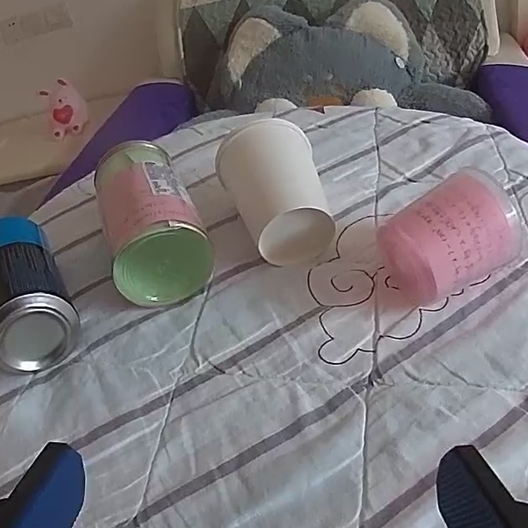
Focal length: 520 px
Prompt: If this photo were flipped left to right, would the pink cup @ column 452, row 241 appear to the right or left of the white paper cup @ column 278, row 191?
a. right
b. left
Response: b.

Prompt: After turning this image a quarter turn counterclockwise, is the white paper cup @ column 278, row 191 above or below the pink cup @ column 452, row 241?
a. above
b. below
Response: b.

